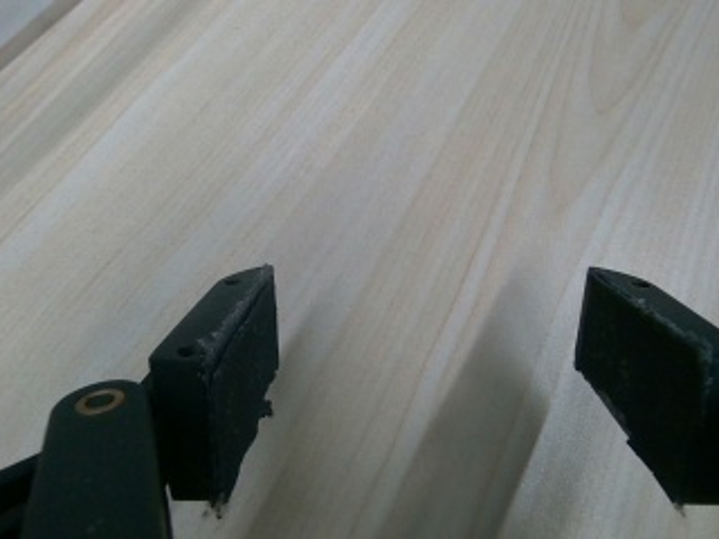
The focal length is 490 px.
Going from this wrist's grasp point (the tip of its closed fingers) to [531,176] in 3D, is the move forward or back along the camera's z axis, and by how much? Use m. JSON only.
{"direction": "forward", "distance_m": 0.026}

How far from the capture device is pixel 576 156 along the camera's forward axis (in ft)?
0.466

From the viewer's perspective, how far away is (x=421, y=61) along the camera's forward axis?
15.3 cm

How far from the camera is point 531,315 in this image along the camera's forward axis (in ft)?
0.404

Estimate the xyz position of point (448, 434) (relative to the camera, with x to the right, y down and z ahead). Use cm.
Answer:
(2.1, 3.8, 11.1)

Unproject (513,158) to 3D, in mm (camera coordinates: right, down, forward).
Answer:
(45, -33, 141)

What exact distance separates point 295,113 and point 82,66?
0.208 ft

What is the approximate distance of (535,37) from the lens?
0.523 feet

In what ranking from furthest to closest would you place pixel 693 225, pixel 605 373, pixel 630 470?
pixel 693 225, pixel 630 470, pixel 605 373

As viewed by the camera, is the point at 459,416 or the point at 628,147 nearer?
the point at 459,416

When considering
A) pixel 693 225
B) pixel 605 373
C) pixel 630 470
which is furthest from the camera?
pixel 693 225

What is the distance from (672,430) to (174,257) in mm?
111

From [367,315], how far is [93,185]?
0.261 ft

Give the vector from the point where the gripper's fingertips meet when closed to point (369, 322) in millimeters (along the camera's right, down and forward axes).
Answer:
(-13, 5, 8)

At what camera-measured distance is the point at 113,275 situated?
122mm

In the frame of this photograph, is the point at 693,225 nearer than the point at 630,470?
No

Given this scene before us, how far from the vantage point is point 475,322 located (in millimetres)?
122

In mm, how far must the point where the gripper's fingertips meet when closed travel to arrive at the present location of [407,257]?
19

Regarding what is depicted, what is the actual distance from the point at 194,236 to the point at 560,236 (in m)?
0.098

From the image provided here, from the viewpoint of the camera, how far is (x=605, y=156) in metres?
0.143

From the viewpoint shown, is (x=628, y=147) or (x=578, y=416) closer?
(x=578, y=416)

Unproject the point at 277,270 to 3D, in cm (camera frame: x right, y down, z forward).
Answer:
(-2.0, 0.0, 12.5)

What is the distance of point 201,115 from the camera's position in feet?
0.462

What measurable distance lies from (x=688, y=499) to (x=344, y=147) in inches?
4.40

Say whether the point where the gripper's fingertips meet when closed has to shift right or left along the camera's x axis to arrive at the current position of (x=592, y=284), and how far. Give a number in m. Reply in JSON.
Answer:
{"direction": "right", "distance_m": 0.028}

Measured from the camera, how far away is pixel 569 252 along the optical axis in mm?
130

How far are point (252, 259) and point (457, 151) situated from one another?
2.59 inches
